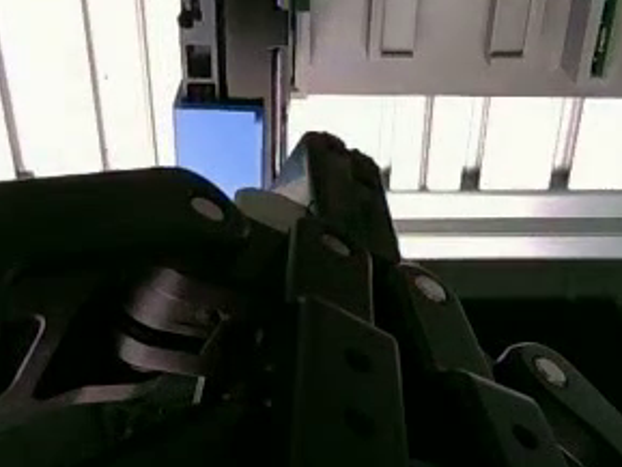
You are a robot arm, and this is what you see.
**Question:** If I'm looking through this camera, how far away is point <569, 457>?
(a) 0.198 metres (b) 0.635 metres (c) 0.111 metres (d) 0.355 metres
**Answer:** c

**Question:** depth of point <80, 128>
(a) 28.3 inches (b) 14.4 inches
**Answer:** b

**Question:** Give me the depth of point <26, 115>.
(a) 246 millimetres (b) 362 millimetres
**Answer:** b

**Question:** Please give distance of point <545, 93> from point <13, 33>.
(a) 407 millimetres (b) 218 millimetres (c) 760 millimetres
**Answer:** b

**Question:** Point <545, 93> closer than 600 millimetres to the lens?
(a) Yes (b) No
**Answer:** a

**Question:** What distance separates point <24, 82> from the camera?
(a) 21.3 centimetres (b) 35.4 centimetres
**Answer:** b

